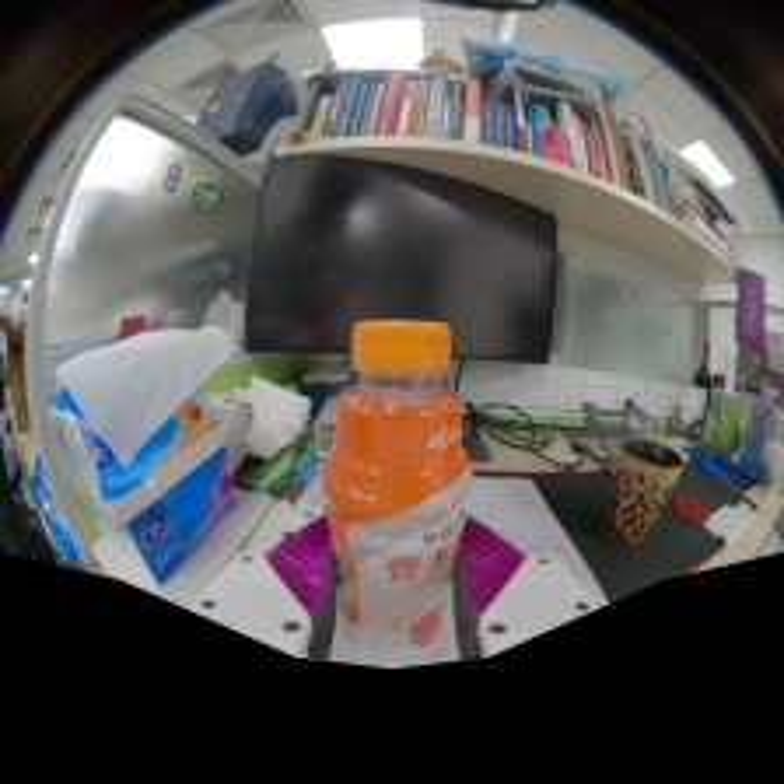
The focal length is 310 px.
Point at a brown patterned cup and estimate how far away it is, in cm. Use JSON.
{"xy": [645, 474], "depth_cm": 22.1}
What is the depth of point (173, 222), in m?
0.277
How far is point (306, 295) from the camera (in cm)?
44.1
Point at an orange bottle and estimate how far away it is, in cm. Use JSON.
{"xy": [397, 470], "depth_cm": 8.9}
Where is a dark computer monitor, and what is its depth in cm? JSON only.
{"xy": [341, 243], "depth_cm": 43.2}
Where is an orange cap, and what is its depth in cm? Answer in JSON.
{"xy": [376, 344], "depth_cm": 8.9}
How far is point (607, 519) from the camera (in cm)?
26.2
